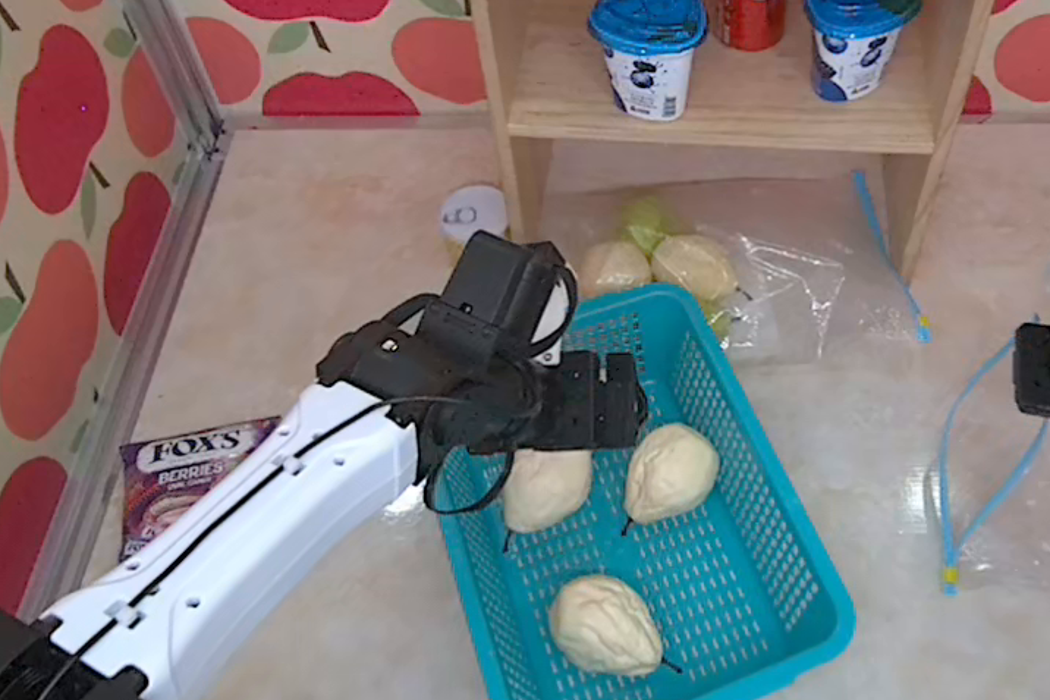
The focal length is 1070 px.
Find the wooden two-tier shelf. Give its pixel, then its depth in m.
(757, 104), 0.955 m
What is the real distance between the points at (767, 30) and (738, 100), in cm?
7.5
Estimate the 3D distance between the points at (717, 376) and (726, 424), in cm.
4.1
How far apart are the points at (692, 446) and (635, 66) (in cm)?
32.2
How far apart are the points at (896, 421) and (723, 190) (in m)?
0.320
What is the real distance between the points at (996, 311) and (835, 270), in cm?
18.8
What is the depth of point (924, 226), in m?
1.012
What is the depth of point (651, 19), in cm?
88.8
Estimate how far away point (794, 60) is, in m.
0.989
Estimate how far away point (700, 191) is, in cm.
117.4
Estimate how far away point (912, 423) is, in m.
0.998
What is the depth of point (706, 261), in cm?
100.4
